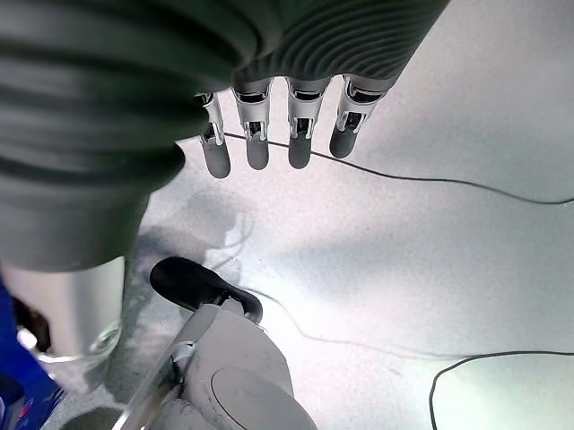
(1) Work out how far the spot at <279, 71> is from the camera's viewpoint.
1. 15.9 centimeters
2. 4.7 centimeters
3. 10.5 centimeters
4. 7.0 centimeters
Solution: 4. 7.0 centimeters
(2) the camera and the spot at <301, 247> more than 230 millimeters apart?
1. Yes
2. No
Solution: 1. Yes
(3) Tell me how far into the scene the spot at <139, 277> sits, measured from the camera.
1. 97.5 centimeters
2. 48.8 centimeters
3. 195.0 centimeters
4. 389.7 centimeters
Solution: 2. 48.8 centimeters
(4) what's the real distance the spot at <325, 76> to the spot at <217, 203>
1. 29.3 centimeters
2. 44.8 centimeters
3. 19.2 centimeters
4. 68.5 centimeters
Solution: 2. 44.8 centimeters
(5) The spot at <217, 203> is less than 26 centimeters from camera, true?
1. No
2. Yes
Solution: 1. No
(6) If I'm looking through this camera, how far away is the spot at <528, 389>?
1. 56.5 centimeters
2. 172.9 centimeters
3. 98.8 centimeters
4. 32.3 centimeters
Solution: 1. 56.5 centimeters
